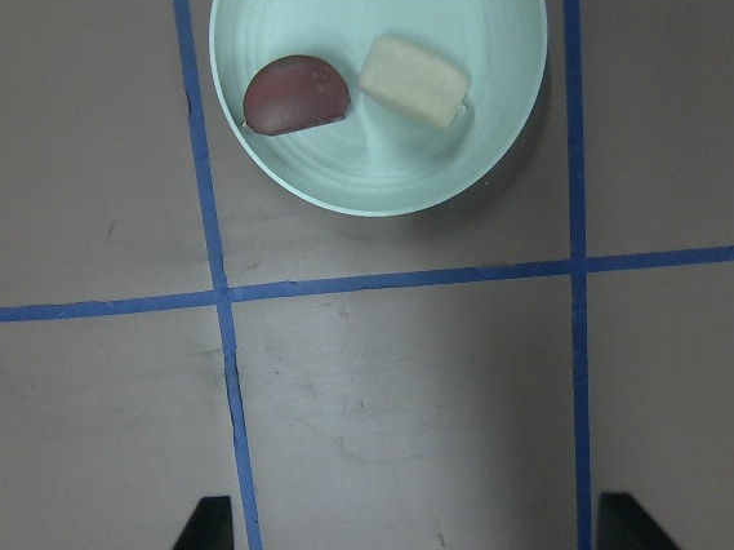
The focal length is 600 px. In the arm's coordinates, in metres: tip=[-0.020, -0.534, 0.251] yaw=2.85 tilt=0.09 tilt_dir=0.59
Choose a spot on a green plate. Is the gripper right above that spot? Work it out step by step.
Green plate: pixel (374, 163)
Spot straight below the gripper: (405, 312)
Offset right in the picture ≈ -0.020 m
Offset up in the picture ≈ 0.101 m
Picture right, in the arm's axes = (cos(yaw), sin(yaw)) = (cos(2.85), sin(2.85)) = (-0.958, 0.287)
Picture up, in the arm's axes = (-sin(yaw), cos(yaw)) = (-0.287, -0.958)
Move = offset right × picture right + offset up × picture up = -0.020 × (-0.958, 0.287) + 0.101 × (-0.287, -0.958) = (-0.010, -0.102) m
Target = tip + move = (-0.020, -0.534) + (-0.010, -0.102) = (-0.030, -0.636) m
Length of the move = √((-0.010)² + (-0.102)²) = 0.102 m
Lined up (within 0.02 m)? 0.102 ≥ 0.02, so no
